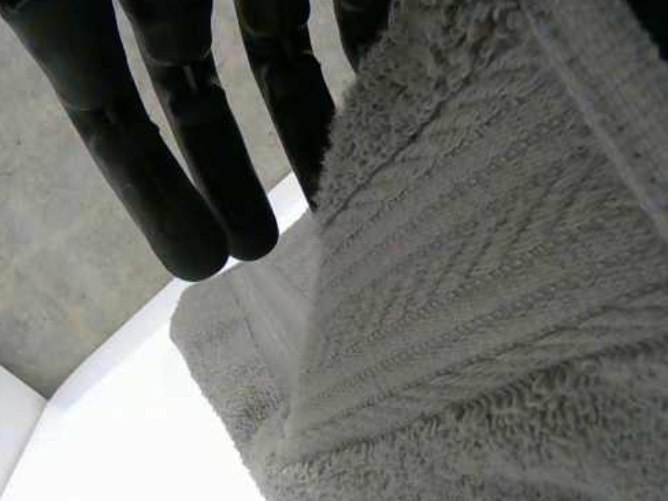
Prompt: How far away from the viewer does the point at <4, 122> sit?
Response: About 57.0 cm

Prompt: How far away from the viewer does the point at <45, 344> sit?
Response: About 63.0 cm

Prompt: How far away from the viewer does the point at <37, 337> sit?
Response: About 62.6 cm

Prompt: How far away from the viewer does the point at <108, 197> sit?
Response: About 61.2 cm

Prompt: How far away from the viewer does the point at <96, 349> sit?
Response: About 64.3 cm

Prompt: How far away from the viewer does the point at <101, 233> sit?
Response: About 61.8 cm

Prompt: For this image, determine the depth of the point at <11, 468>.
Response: About 49.1 cm

